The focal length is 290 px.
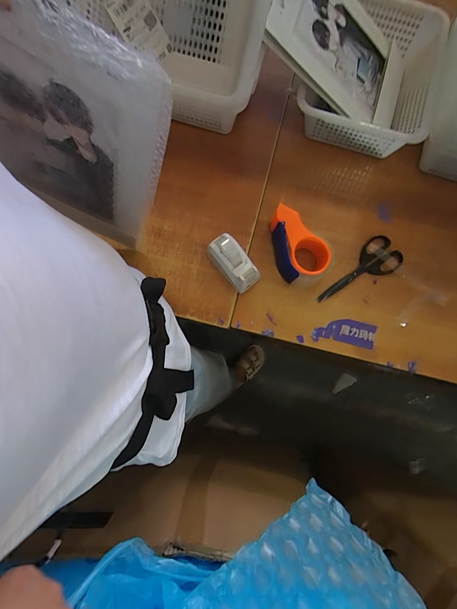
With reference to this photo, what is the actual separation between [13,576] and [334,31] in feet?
3.023

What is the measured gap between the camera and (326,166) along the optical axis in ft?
2.111

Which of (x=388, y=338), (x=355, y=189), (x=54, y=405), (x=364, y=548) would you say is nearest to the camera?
(x=54, y=405)

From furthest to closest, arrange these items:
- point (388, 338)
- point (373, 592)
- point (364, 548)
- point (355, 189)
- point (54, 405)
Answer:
point (355, 189)
point (388, 338)
point (364, 548)
point (373, 592)
point (54, 405)

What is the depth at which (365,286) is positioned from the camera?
58.5 centimetres

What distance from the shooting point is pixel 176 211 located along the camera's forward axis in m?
0.632

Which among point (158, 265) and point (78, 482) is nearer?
point (78, 482)

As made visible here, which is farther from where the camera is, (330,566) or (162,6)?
(162,6)

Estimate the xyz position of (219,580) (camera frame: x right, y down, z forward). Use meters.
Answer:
(-0.009, 0.323, 0.337)

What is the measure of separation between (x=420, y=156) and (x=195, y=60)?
20.29 inches

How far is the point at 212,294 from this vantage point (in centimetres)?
58.8

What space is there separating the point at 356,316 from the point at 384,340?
7.1 cm

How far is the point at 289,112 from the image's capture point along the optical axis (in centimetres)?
66.2

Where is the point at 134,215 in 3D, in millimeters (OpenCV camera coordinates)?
(-149, -142, 472)

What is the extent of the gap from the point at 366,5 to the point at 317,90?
0.892 feet

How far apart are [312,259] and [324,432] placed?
874mm

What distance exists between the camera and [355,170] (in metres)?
0.636

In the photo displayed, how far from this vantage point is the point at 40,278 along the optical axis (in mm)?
177

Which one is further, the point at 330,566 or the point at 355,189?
the point at 355,189

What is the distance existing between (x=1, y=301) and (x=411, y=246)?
0.673 meters

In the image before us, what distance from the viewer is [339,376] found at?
50.27 inches

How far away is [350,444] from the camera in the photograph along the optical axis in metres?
1.117

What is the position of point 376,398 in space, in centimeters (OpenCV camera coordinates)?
(64.4, 40.7, 122.1)
